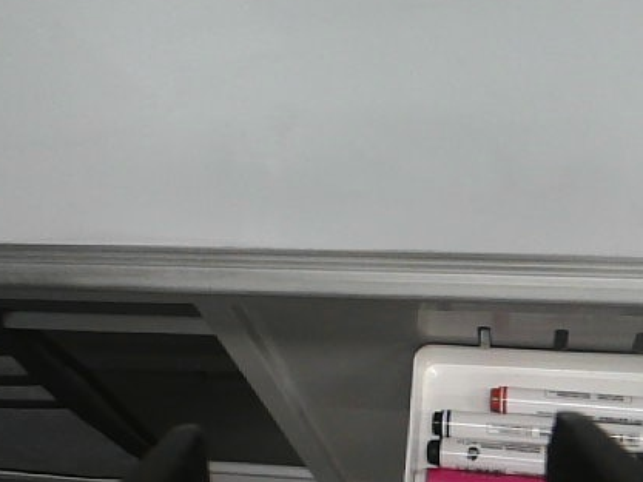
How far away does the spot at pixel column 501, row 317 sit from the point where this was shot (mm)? Looks like 373 millimetres.
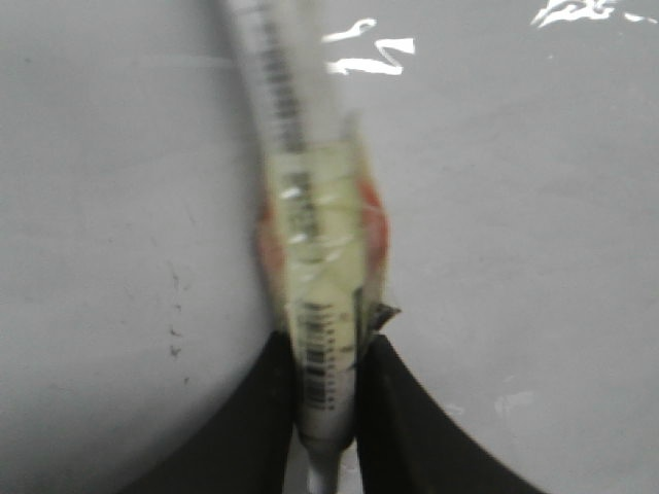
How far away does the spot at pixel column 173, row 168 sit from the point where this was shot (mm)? Looks like 109 millimetres.
